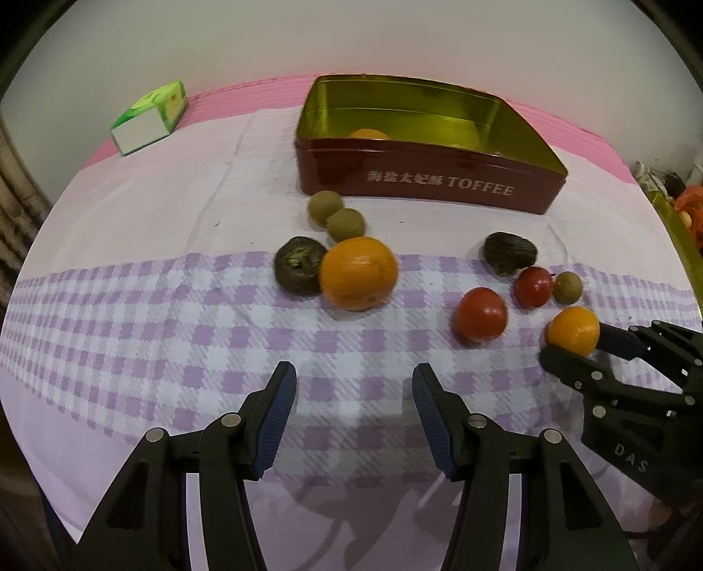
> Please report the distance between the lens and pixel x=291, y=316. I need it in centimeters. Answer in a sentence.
I'd estimate 15.4 cm.
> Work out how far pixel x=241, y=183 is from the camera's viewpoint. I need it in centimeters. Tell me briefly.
Somewhere near 20.8 cm.
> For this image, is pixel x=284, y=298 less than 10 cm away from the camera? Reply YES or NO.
NO
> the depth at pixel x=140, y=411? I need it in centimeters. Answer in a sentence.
That's 12.2 cm.
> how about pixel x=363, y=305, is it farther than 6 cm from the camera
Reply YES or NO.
YES
